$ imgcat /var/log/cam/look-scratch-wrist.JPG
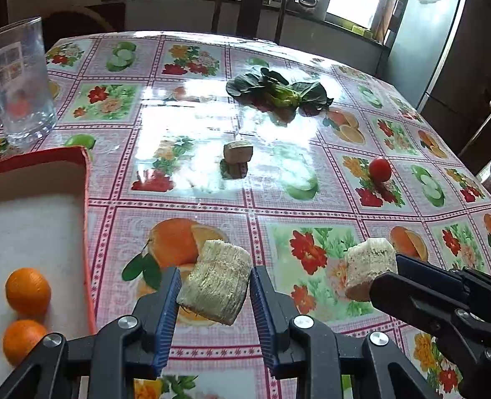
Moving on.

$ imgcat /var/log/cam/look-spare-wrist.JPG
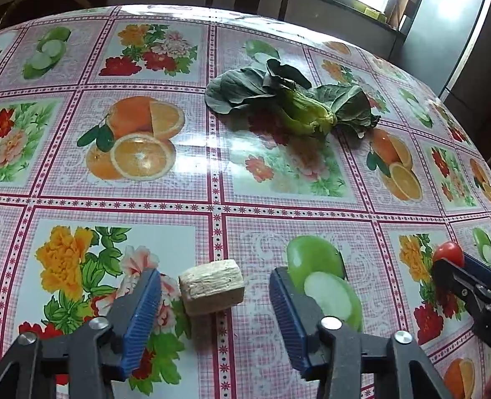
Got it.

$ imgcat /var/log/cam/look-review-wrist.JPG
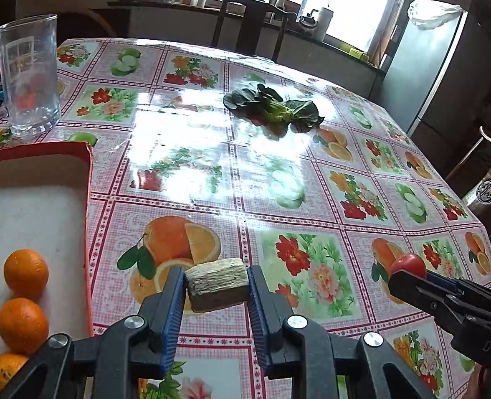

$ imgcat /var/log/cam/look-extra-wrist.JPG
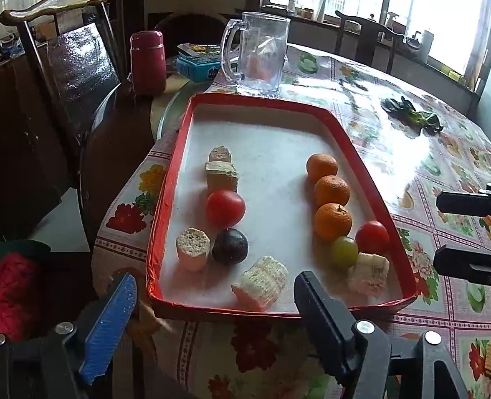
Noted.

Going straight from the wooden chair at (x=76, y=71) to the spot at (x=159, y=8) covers 1.366 metres.
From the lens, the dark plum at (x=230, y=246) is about 0.181 metres away.
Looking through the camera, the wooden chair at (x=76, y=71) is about 0.496 metres away.
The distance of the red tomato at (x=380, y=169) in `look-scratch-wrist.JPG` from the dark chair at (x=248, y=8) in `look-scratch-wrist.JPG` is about 1.325 metres.
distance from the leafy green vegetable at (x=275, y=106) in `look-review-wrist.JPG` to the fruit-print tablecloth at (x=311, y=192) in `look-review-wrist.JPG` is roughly 0.162 metres
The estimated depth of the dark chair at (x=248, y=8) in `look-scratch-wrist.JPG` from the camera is 1.146 metres.
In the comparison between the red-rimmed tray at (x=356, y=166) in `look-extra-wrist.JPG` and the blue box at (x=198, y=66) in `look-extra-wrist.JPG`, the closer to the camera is the red-rimmed tray.
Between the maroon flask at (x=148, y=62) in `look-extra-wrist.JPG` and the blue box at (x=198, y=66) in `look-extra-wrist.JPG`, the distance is 0.098 metres.
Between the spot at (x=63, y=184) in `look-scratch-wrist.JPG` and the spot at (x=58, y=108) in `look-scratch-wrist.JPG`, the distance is 0.177 metres.
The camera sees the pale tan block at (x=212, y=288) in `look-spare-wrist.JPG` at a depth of 0.105 metres.
